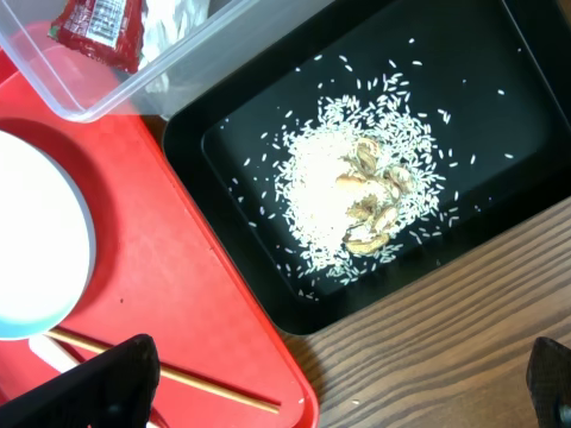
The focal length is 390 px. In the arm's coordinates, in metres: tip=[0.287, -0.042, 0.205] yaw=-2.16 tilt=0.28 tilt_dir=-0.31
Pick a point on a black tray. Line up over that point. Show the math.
Black tray: at (493, 46)
Where the gripper would land: (365, 218)
Gap right in the picture ≈ 0.088 m
Gap up in the picture ≈ 0.124 m
Picture right, in the arm's axes = (cos(yaw), sin(yaw)) = (cos(-2.16), sin(-2.16)) = (-0.556, -0.831)
Picture up, in the arm's axes = (-sin(yaw), cos(yaw)) = (0.831, -0.556)
Move = gap right × picture right + gap up × picture up = 0.088 × (-0.556, -0.831) + 0.124 × (0.831, -0.556) = (0.054, -0.142) m
Goal = tip + move = (0.287, -0.042) + (0.054, -0.142) = (0.341, -0.184) m
Length of the move = √(0.054² + (-0.142)²) = 0.152 m
Lined up before moving (within 0.02 m)? 0.152 ≥ 0.02, so no
